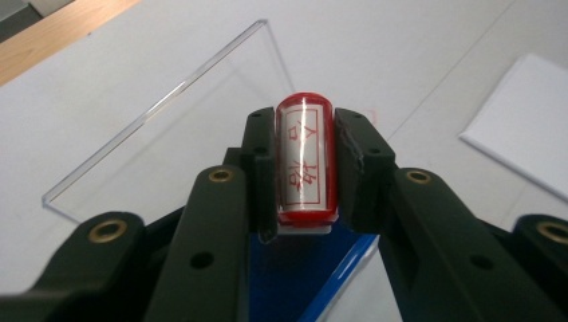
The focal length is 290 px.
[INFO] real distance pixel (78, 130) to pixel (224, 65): 14 cm
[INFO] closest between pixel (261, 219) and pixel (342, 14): Pixel (261, 219)
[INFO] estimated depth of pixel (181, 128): 24 cm
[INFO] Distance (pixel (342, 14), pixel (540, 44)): 18 cm
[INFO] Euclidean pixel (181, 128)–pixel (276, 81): 9 cm
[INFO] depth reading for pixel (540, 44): 25 cm
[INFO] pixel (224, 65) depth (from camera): 27 cm
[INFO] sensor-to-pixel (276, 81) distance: 26 cm
